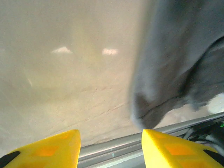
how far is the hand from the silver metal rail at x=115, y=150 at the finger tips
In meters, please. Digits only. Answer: 0.145
